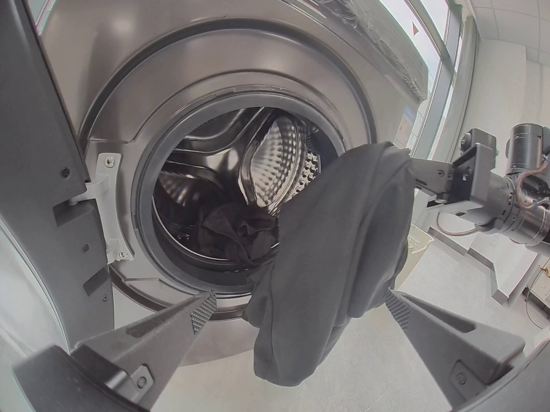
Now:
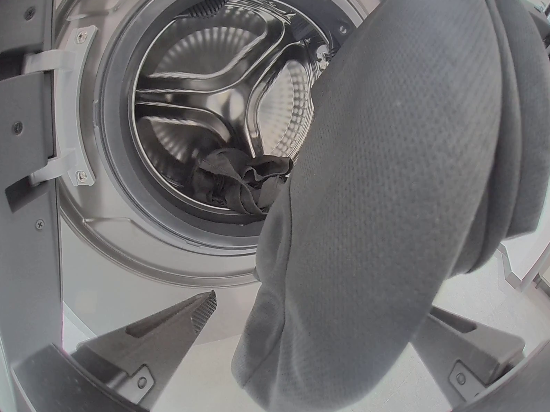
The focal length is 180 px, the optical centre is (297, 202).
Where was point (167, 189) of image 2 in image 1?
[181, 250]
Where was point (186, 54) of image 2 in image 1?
hidden
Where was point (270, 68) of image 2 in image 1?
[261, 127]
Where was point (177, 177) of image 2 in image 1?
[180, 219]
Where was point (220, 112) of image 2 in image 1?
[219, 168]
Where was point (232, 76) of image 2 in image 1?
[228, 137]
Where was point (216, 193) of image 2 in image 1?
[216, 245]
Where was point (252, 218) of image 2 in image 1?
[245, 266]
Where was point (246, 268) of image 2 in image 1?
[240, 304]
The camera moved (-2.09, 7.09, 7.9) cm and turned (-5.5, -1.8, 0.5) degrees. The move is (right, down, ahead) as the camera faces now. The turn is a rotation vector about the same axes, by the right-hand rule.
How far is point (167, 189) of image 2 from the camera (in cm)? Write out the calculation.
Same point in image 1: (181, 250)
Lens distortion: too large to triangulate
Depth by eye ≈ 19.7 cm
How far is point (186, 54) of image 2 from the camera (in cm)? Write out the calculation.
Same point in image 1: hidden, so can't triangulate
Depth by eye ≈ 26.9 cm
